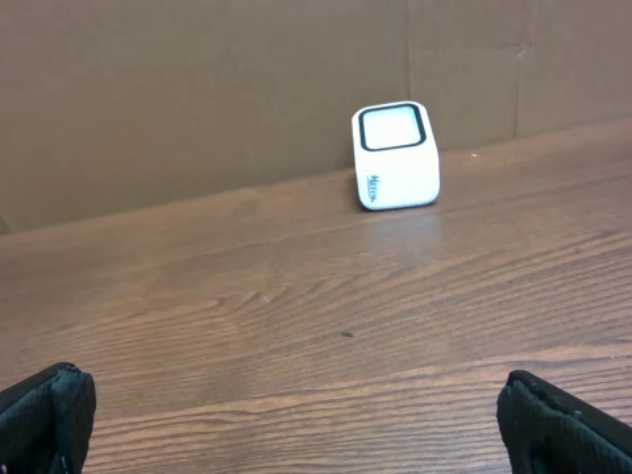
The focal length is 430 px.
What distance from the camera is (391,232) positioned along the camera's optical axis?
46.3 cm

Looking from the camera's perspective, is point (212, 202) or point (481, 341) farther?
point (212, 202)

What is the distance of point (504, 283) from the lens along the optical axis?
0.368 metres

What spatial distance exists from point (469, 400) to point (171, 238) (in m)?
0.394

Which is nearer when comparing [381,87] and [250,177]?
[381,87]

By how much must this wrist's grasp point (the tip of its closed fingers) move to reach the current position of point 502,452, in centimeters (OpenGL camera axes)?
(11.2, -8.9, -15.2)

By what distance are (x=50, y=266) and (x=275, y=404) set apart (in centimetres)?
39.4

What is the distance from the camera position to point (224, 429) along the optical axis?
285 mm

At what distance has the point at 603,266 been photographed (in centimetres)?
36.6

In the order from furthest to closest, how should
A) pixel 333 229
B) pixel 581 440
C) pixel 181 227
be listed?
pixel 181 227
pixel 333 229
pixel 581 440

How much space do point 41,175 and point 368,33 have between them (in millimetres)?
532

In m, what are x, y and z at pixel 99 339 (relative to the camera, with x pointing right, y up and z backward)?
(-0.203, -0.095, -0.387)

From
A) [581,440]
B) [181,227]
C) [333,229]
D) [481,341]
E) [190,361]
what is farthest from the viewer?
[181,227]

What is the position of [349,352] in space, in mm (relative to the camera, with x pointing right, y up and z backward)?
(25, -88, -329)

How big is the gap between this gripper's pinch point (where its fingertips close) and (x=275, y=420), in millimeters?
213

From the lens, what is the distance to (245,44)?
0.551 metres

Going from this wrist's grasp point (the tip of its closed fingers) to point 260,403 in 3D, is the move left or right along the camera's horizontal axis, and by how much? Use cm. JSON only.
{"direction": "left", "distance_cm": 3.4}

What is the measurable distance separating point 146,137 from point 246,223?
221mm

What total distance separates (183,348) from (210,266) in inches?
4.81

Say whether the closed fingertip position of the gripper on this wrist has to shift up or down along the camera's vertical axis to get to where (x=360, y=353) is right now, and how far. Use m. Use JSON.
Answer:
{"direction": "down", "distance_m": 0.054}

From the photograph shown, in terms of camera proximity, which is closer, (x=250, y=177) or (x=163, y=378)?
(x=163, y=378)

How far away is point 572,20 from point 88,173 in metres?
0.704

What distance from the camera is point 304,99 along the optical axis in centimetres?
59.0

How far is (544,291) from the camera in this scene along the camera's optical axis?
351 millimetres

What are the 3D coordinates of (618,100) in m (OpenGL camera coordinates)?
(0.418, 0.189, -0.610)

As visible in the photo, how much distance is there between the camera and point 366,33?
1.800ft

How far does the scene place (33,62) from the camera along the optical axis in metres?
0.558
